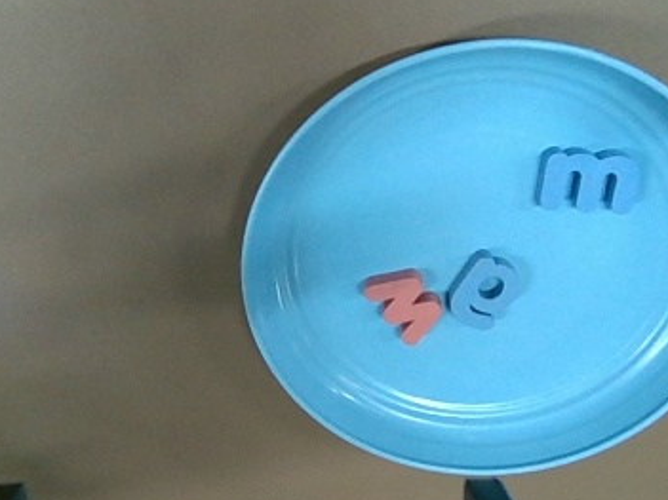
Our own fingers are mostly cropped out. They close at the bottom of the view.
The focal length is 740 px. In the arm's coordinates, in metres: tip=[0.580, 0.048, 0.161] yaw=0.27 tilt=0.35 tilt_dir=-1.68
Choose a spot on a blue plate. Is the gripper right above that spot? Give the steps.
Blue plate: at (531, 183)
Where the gripper would land: (317, 205)
Offset right in the picture ≈ 0.086 m
Offset up in the picture ≈ 0.011 m
Picture right, in the arm's axes = (cos(yaw), sin(yaw)) = (cos(0.27), sin(0.27)) = (0.964, 0.267)
Picture up, in the arm's axes = (-sin(yaw), cos(yaw)) = (-0.267, 0.964)
Move = offset right × picture right + offset up × picture up = 0.086 × (0.964, 0.267) + 0.011 × (-0.267, 0.964) = (0.080, 0.034) m
Target = tip + move = (0.580, 0.048) + (0.080, 0.034) = (0.660, 0.082) m
Length of the move = √(0.080² + 0.034²) = 0.087 m
Lined up (within 0.02 m)? 0.087 ≥ 0.02, so no
